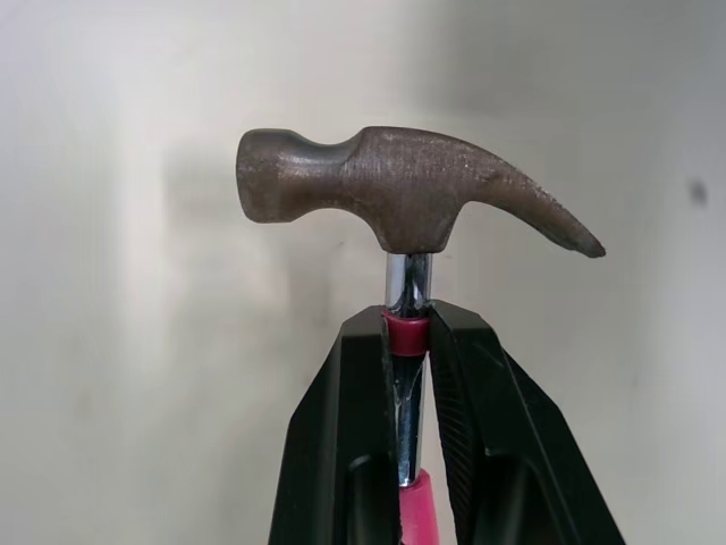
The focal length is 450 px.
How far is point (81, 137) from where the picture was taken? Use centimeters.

12 centimeters.

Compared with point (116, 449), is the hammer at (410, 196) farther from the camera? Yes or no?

No.

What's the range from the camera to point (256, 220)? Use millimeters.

94 millimeters.

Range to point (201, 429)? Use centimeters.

13 centimeters.

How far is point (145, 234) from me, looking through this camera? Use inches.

5 inches.

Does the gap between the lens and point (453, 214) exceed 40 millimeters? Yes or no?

Yes.

